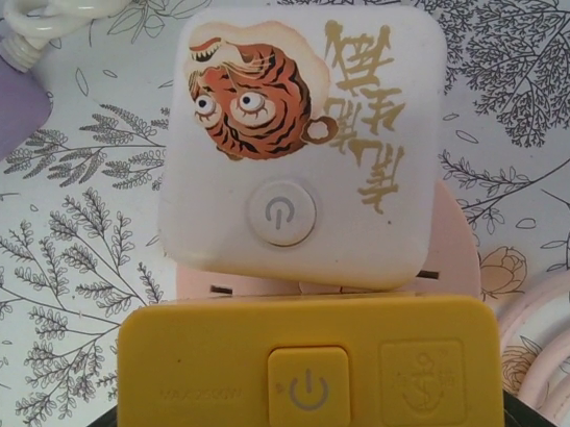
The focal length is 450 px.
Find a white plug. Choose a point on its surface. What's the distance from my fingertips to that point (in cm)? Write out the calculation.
Where the fingertips would meet: at (321, 413), depth ≈ 9.5 cm
White plug: at (296, 192), depth ≈ 8.7 cm
Ahead = object depth − fingertip depth = 8.7 − 9.5 = -0.8 cm
Right of the fingertips ≈ -0.5 cm
Down from the fingertips ≈ -4.6 cm
Straight-line distance = √(ahead² + right² + down²) = √((-0.8)² + (-0.5)² + (-4.6)²) = 4.7 cm
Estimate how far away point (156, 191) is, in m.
0.187
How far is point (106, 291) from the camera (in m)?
0.189
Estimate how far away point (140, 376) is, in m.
0.066
